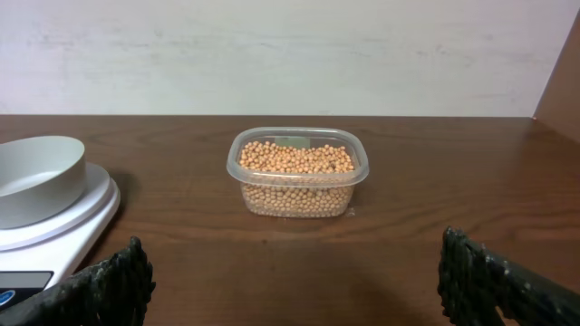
Question: The gripper should back off from the bowl at (37,191); which way should it move sideways?
Answer: Right

Question: As seen in the frame, on which horizontal side of the scale at (45,247) are the fingertips?
Answer: Right

Question: Which way, up or down in the image, would the scale at (45,247) have to slide to end up at the bowl at (37,191)?
Answer: Up

